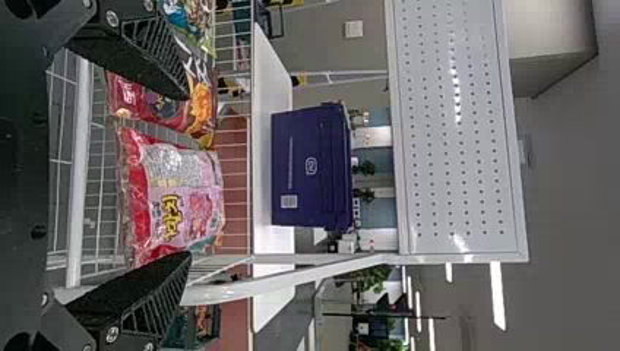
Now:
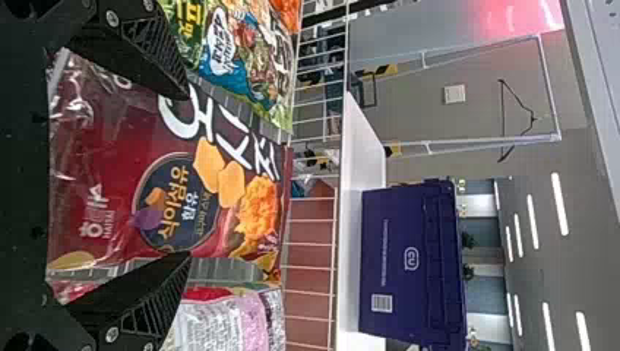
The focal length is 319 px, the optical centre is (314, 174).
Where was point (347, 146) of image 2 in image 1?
[257, 75]
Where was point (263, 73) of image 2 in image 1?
[196, 13]
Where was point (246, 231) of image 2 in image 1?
[196, 115]
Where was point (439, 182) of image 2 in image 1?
[332, 104]
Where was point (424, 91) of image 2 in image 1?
[328, 24]
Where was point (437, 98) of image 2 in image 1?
[339, 32]
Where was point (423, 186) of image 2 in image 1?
[320, 108]
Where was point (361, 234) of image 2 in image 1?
[272, 150]
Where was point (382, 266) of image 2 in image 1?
[289, 174]
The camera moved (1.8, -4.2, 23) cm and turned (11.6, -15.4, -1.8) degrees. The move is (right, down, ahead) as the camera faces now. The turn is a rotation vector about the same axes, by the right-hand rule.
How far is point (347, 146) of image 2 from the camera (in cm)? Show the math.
In image 1: (257, 75)
Lens distortion: small
Corrected for the turn = (257, 75) rotated by (-11.6, 15.4, 1.8) degrees = (346, 143)
Disparity in y = 143 − 146 = -3 px, too small to triangulate
Depth ≈ 106.5 cm
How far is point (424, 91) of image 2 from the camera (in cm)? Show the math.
In image 1: (328, 24)
Lens distortion: small
Corrected for the turn = (328, 24) rotated by (-11.6, 15.4, 1.8) degrees = (417, 94)
Disparity in x = 417 − 424 = -7 px, too small to triangulate
Depth ≈ 217.7 cm
